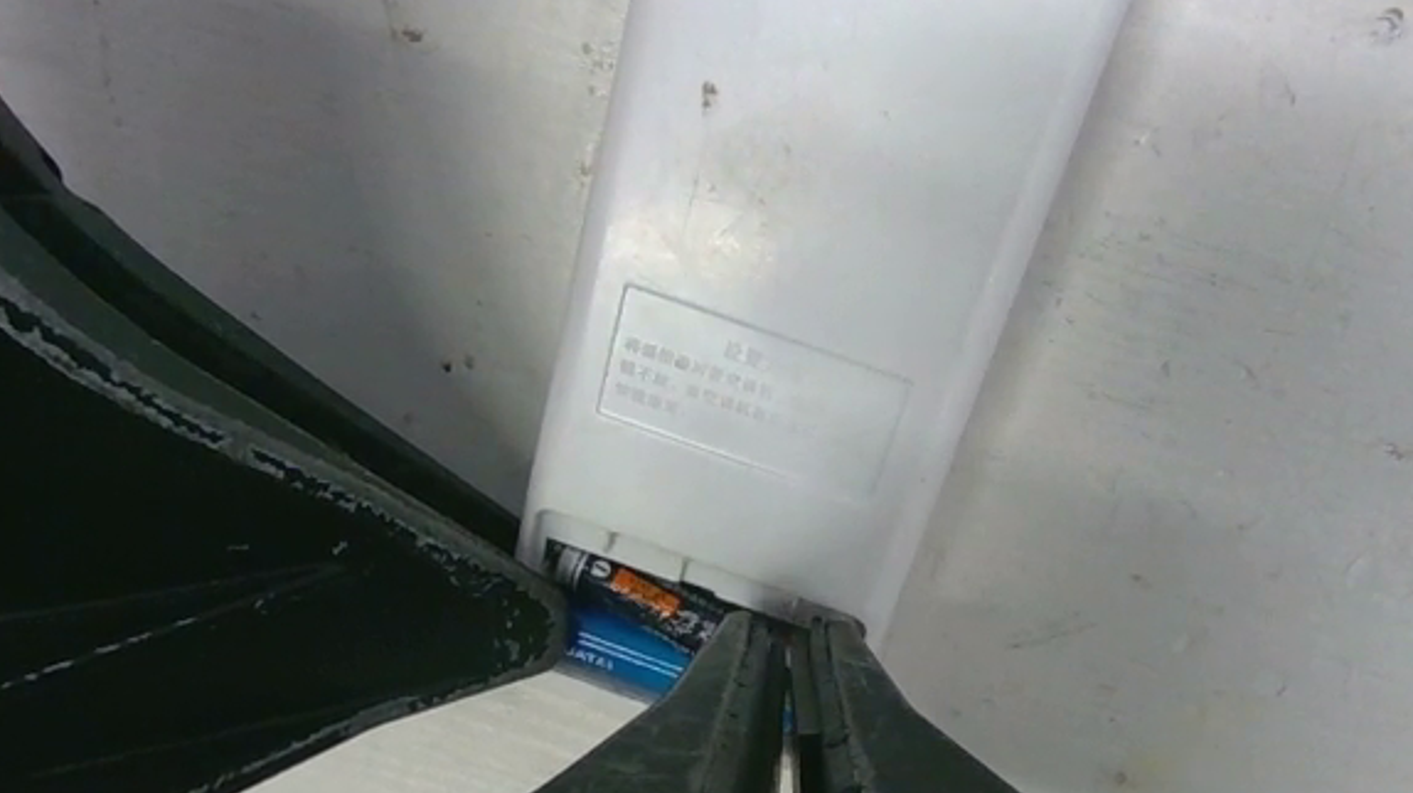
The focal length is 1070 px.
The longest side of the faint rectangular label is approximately 38 millimeters.
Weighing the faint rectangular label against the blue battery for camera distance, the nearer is the faint rectangular label.
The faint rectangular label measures 17 millimeters across.
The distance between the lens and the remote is 125 millimeters.
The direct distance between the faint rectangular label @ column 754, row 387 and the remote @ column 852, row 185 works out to 28 millimeters.
